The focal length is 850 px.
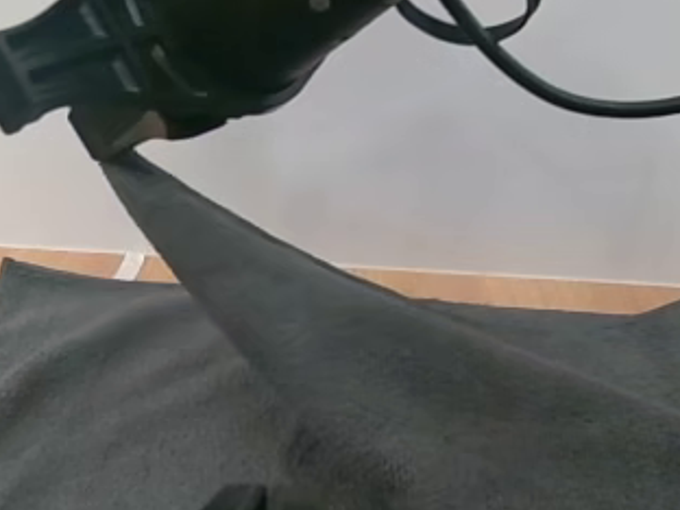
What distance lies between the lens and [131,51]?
0.790 ft

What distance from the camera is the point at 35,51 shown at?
222 mm

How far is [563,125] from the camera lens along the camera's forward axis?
17.73 inches

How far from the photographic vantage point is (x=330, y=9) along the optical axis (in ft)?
0.745

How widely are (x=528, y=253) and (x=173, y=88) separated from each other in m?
0.289

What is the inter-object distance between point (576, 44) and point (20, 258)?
0.327 m

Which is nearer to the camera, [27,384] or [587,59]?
[27,384]

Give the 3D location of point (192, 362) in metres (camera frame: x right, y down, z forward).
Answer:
(-0.069, 0.051, 0.395)

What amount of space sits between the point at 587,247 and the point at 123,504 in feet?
0.970

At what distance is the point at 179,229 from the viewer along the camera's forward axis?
293 millimetres

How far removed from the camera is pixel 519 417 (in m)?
0.341

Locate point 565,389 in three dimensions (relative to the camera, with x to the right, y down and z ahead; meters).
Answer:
(0.095, 0.056, 0.350)

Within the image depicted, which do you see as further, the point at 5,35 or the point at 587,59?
the point at 587,59

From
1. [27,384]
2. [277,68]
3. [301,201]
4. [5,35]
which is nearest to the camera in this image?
[5,35]

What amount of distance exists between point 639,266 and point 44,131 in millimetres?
342

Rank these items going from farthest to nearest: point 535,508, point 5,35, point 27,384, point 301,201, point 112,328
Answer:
point 301,201 → point 112,328 → point 27,384 → point 535,508 → point 5,35

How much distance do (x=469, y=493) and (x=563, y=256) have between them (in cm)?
21.1

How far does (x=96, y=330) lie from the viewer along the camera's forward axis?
416 millimetres

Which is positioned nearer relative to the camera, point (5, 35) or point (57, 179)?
point (5, 35)

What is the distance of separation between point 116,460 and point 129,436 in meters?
0.016

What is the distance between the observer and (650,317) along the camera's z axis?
446 mm

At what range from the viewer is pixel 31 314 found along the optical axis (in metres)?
0.429

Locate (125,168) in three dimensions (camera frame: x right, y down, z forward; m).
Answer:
(-0.072, -0.028, 0.288)
